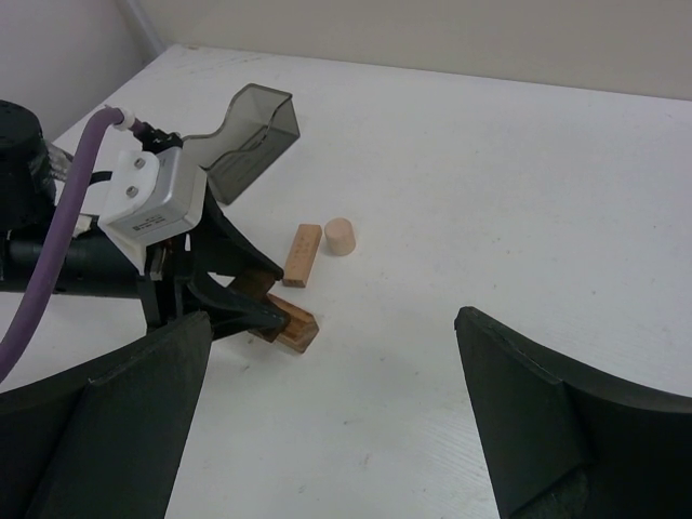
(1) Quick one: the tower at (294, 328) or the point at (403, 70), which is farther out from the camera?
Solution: the point at (403, 70)
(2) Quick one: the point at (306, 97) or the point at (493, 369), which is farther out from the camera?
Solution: the point at (306, 97)
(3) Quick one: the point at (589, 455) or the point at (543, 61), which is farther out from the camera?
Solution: the point at (543, 61)
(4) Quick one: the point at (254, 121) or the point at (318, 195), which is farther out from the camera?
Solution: the point at (254, 121)
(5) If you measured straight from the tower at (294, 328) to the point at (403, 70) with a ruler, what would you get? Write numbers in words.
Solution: forty-seven centimetres
